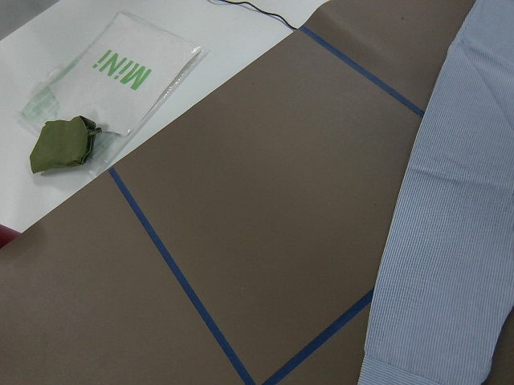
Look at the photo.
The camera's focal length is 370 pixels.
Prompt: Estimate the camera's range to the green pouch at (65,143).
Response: ~28.6in

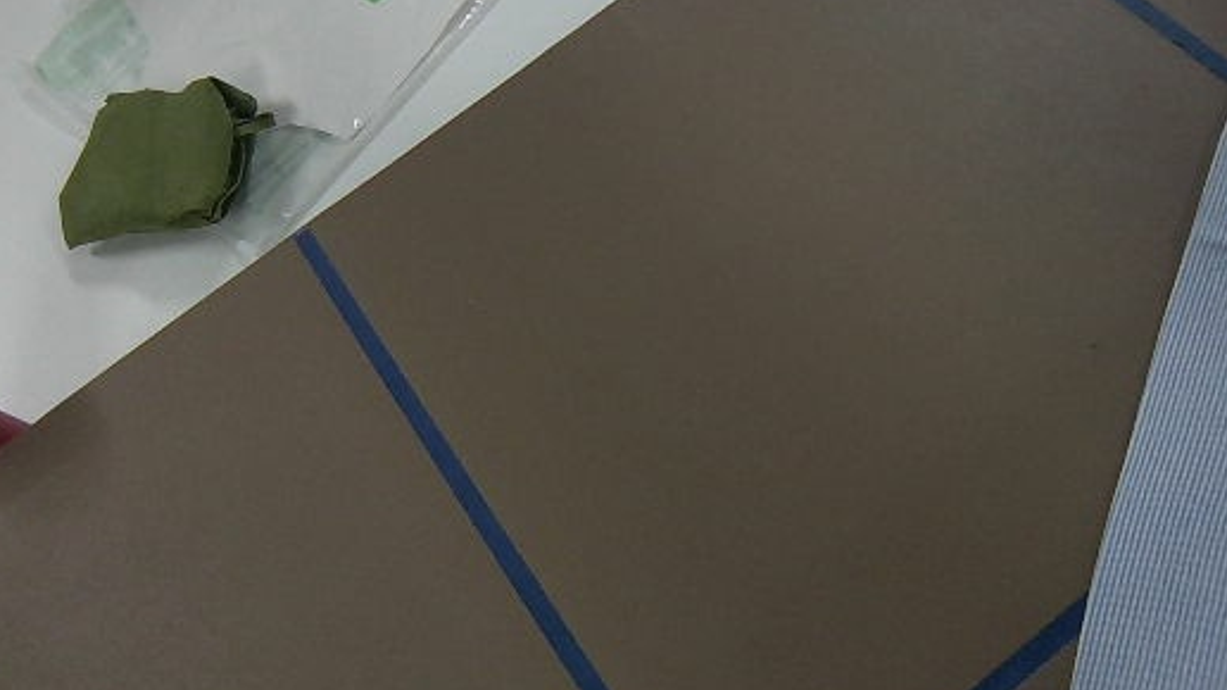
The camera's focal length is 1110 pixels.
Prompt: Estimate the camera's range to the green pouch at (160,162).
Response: ~28.3in

